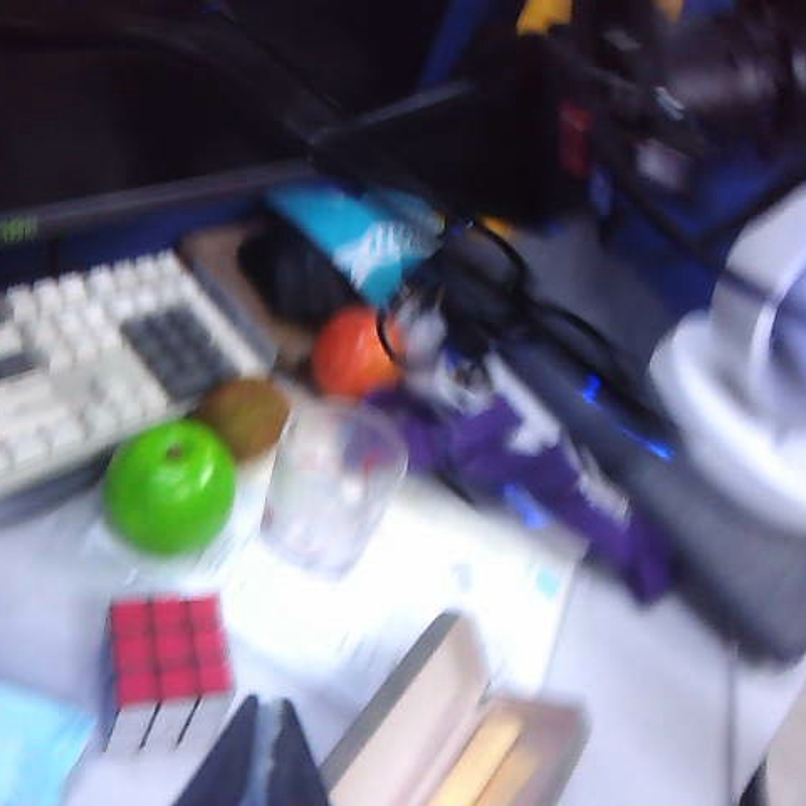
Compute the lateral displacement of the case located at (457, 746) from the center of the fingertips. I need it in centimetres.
7.2 centimetres right
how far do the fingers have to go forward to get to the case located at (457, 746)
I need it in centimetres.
roughly 21.8 centimetres
